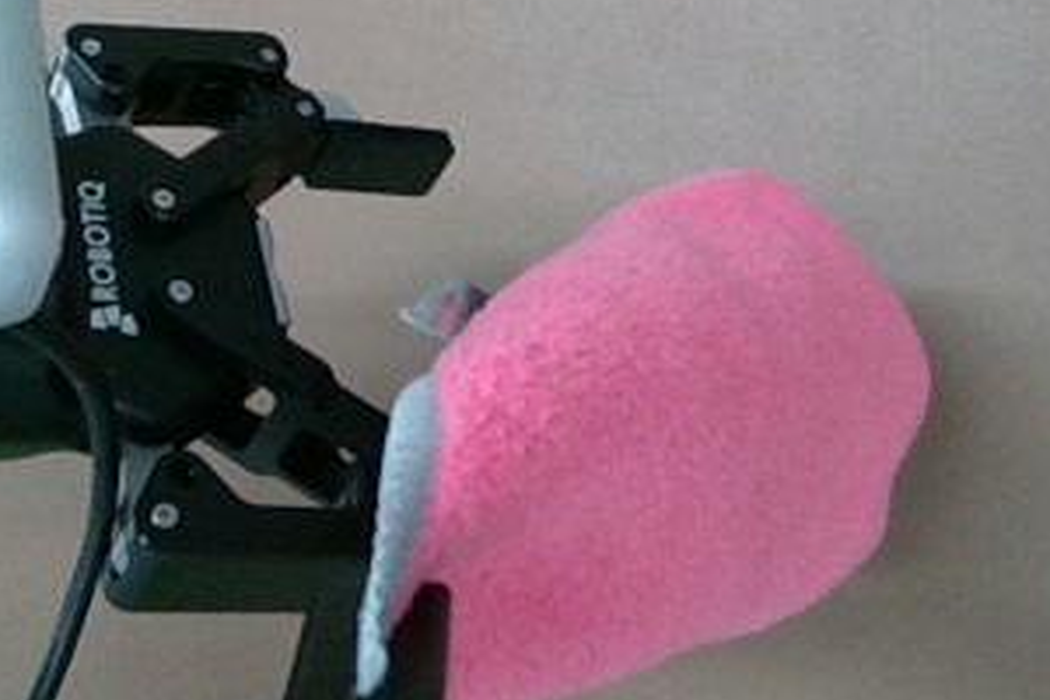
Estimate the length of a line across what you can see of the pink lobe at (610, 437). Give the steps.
Real span ≈ 6.4 cm
Edge pixels: (547, 259), (685, 648)
Apparent span = √((685 - 547)² + (648 - 259)²) = 413 px
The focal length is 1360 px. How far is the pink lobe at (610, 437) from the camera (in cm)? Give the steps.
Depth = focal length · real span / apparent span = 1360 · 6.4 / 413 = 21.1 cm
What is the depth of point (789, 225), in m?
0.266
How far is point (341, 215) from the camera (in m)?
0.595
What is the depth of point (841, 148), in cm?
51.3
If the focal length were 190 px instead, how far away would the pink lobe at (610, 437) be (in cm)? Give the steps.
Depth = focal length · real span / apparent span = 190 · 6.4 / 413 = 2.9 cm
